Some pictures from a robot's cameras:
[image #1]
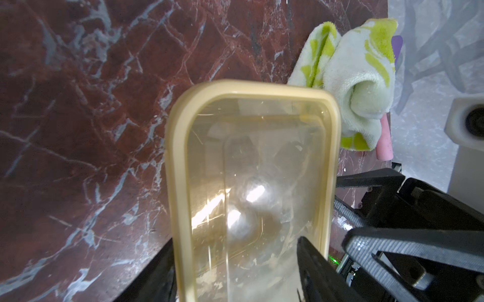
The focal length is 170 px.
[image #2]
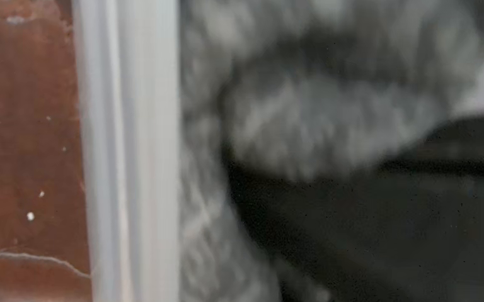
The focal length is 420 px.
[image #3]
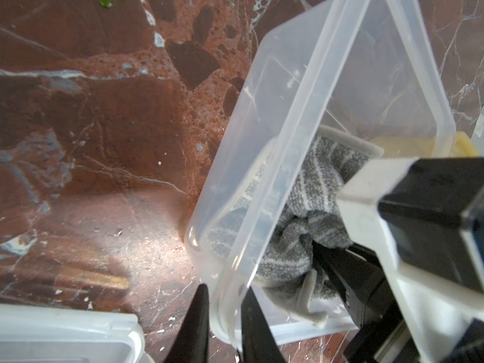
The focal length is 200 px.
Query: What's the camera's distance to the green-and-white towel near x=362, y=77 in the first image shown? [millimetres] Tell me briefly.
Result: 147 mm or so.
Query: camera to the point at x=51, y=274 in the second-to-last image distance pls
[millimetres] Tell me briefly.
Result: I'd say 107 mm.
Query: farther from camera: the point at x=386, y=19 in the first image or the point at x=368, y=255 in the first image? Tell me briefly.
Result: The point at x=386, y=19 in the first image lies farther out.
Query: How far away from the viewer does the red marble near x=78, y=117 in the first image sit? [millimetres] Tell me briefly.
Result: Depth: 99 mm.
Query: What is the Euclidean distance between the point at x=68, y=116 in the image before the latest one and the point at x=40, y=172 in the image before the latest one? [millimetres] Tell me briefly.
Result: It comes to 15 mm.
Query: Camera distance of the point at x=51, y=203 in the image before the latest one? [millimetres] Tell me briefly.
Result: Roughly 105 mm.
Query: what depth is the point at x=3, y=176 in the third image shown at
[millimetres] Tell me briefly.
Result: Its depth is about 84 mm.
